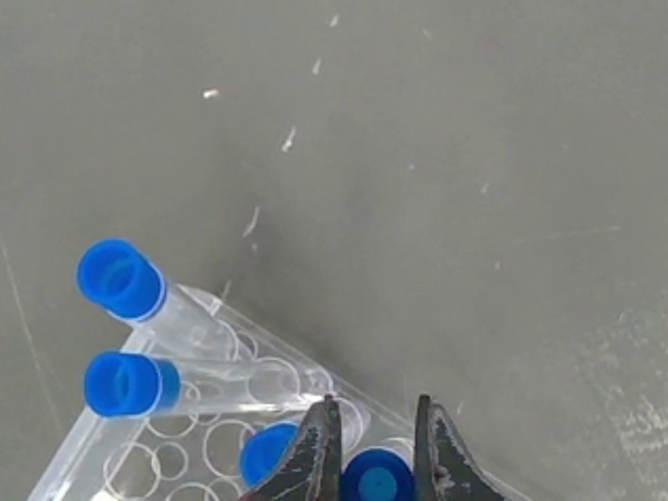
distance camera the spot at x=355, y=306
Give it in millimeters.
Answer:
243 millimeters
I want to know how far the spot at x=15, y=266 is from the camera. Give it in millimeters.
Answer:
263 millimeters
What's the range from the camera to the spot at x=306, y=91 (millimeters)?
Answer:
254 millimeters
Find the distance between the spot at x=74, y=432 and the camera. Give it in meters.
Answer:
0.252 meters
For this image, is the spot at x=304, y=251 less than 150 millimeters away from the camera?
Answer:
no
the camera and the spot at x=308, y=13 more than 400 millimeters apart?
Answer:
no
